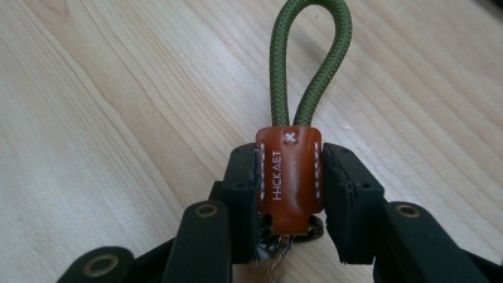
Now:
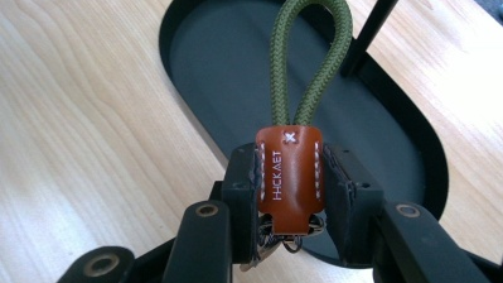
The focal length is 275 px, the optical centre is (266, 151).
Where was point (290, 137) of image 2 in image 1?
moved
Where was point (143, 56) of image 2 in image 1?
out of view
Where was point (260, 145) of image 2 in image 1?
on the gripper
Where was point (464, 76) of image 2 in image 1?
out of view
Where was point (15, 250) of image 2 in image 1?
[101, 55]
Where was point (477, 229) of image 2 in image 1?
out of view
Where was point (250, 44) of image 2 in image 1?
out of view
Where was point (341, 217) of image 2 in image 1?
on the gripper
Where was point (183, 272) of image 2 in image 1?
on the gripper
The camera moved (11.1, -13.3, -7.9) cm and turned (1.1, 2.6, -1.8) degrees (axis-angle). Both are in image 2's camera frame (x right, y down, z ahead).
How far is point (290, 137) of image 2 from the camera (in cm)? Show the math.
Same point in image 1: it moved, so can't triangulate
Depth by eye ~ 9.8 cm
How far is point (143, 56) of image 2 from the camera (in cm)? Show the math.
Same point in image 1: out of view, so can't triangulate
Depth by eye ~ 26.4 cm
